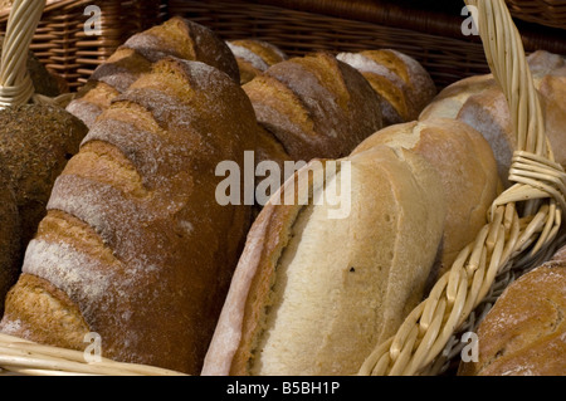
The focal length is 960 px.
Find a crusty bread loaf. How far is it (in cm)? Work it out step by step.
Pixel: (331, 270)
Edge pixels: (230, 373), (429, 165)
Span in pixels = √((429 − 230)² + (373 − 165)²) = 288 px
Real span ≈ 19.1 cm
Depth = focal length × real span ÷ span in pixels = 960 × 19.1 ÷ 288 = 63.7 cm
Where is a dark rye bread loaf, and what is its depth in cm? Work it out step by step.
Pixel: (142, 59)
Edge pixels: (67, 107), (215, 34)
Span in pixels = √((215 − 67)² + (107 − 34)²) = 165 px
Real span ≈ 15.4 cm
Depth = focal length × real span ÷ span in pixels = 960 × 15.4 ÷ 165 = 89.6 cm
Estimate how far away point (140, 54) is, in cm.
89.0
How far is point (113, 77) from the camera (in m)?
0.88
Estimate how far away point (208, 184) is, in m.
0.72
